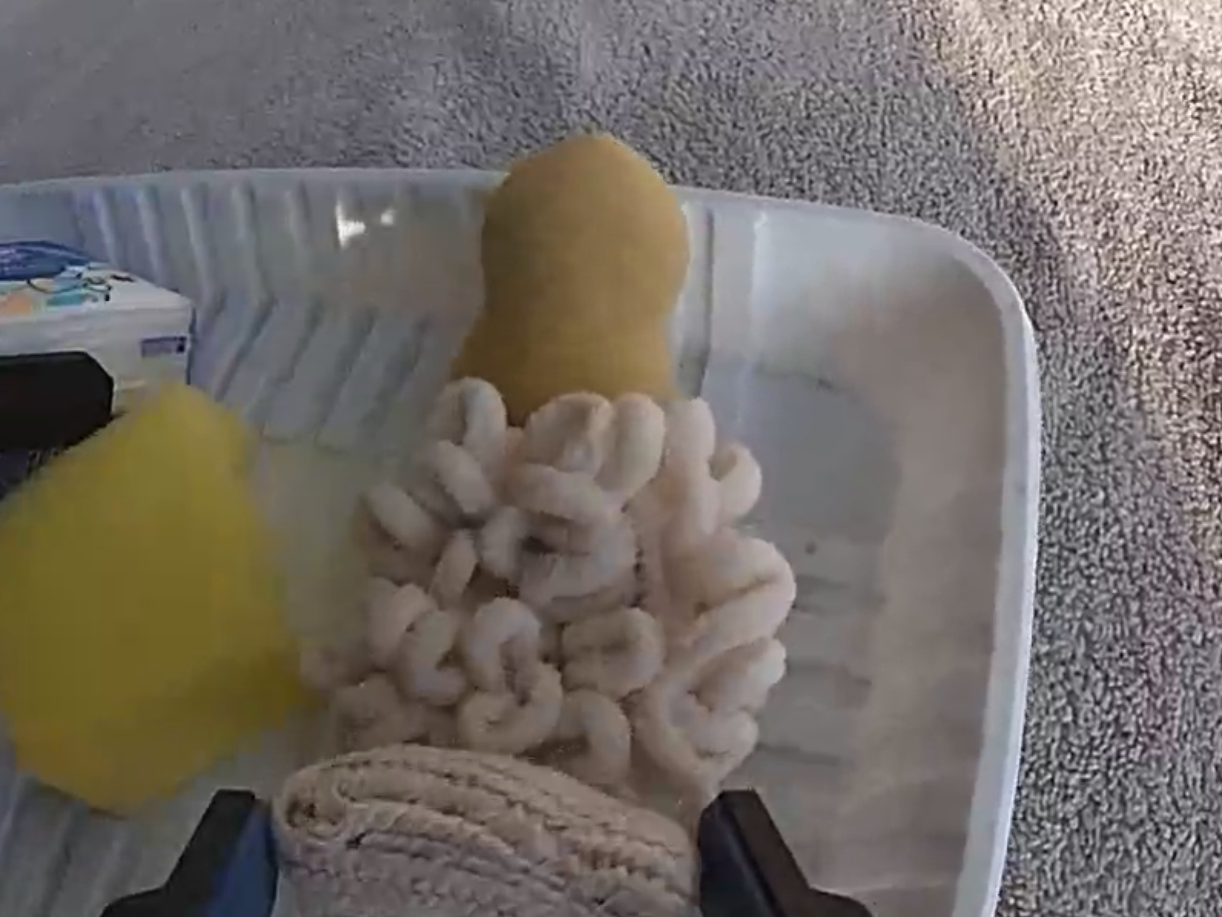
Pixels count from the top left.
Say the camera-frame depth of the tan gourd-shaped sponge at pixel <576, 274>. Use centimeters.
13.5
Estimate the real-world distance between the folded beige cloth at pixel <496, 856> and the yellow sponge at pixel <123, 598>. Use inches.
3.3
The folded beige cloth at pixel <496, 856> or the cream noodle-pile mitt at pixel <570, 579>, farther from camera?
cream noodle-pile mitt
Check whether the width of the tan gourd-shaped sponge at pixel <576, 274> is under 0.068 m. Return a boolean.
True
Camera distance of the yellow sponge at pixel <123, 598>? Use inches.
6.1
